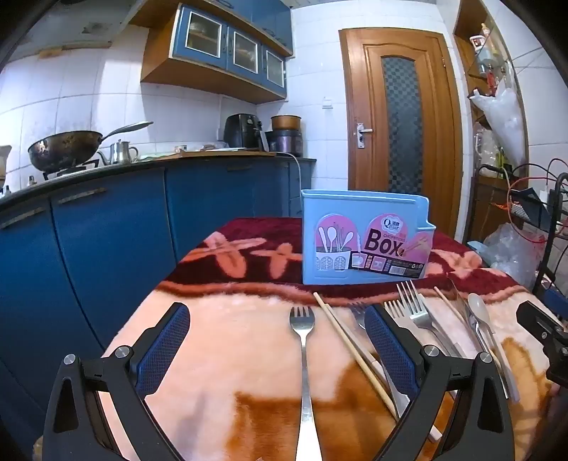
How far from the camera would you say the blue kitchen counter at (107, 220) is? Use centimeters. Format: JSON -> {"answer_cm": 46.4}
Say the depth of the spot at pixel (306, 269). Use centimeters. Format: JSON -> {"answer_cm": 27.9}
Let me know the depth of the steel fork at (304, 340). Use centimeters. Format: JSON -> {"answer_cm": 17.4}
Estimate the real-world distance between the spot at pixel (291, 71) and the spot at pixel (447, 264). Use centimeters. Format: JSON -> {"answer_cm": 183.1}
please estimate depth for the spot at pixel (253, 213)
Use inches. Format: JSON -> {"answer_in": 42.2}
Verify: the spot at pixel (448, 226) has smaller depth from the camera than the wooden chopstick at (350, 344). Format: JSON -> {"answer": false}
